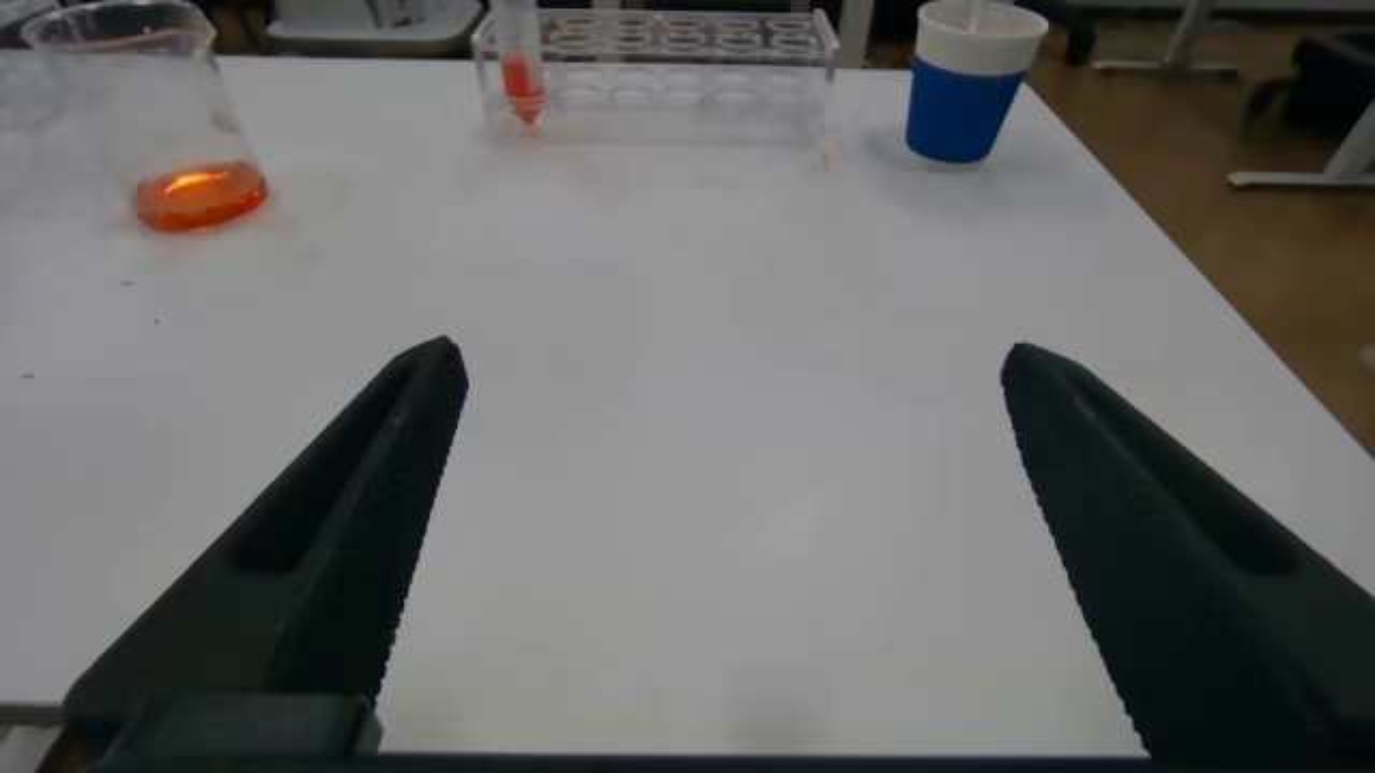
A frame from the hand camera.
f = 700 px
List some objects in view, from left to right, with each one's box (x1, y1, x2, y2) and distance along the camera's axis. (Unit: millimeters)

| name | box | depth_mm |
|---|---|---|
| clear beaker | [21, 0, 266, 232] | 359 |
| clear test tube rack | [473, 9, 838, 148] | 492 |
| plastic centrifuge tube | [492, 0, 546, 125] | 454 |
| blue paper cup | [907, 0, 1048, 165] | 437 |

